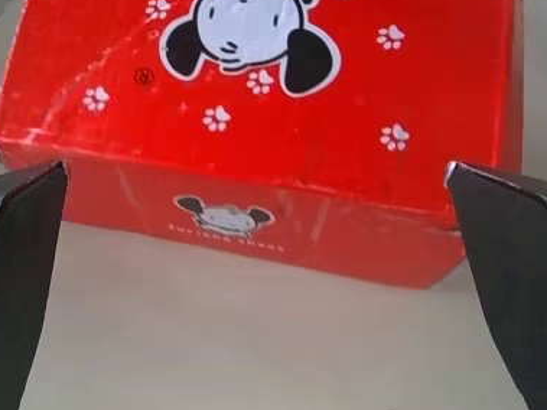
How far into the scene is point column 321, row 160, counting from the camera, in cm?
20.8 centimeters from the camera.
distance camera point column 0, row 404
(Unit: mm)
Approximately 71 millimeters.
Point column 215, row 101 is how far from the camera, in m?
The camera is 0.214 meters from point column 215, row 101.
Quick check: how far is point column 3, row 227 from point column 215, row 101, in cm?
Best guess: 15.1 centimeters.
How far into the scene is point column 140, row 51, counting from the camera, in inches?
The camera is 8.7 inches from point column 140, row 51.
